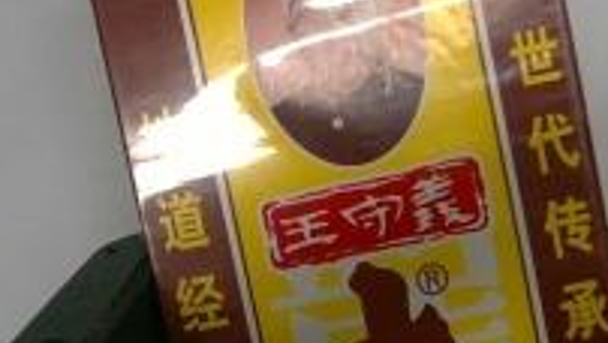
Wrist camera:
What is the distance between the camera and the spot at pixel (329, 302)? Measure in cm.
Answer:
8.1 cm
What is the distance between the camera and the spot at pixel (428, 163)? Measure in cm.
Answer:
8.1 cm
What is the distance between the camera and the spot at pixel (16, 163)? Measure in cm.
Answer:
10.9 cm
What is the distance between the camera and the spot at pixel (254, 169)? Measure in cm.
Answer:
8.1 cm
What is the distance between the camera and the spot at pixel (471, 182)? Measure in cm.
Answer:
8.0 cm
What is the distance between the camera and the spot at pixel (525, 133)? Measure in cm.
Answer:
8.0 cm
